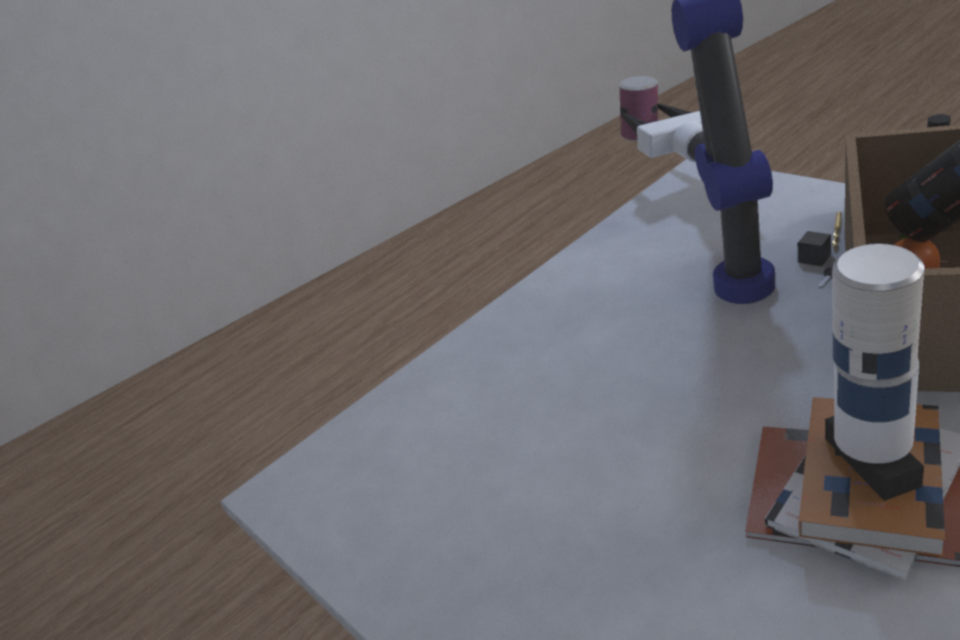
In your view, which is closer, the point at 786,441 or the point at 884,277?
the point at 884,277

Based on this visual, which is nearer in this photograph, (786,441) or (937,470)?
(937,470)

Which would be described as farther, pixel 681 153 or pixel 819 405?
pixel 681 153

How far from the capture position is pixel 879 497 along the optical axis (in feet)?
2.75

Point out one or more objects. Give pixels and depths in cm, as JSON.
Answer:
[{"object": "block", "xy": [814, 248], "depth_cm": 125.0}]

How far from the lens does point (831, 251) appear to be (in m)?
1.28

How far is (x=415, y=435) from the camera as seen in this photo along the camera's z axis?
1.16 metres

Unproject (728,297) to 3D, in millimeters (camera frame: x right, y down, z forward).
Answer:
(372, -34, 1233)

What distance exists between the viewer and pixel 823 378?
1.06 m

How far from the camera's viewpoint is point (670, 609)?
84.5 centimetres

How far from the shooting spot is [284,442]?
8.675ft

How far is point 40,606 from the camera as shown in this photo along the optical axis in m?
2.30

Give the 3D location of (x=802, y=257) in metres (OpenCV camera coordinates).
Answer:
(0.498, -0.097, 1.273)

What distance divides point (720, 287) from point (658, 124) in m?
0.40

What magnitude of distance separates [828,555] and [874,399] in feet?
0.60

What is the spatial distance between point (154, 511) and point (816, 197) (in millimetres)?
2077

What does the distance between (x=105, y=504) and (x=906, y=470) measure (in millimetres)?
2438

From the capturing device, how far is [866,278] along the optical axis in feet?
2.38
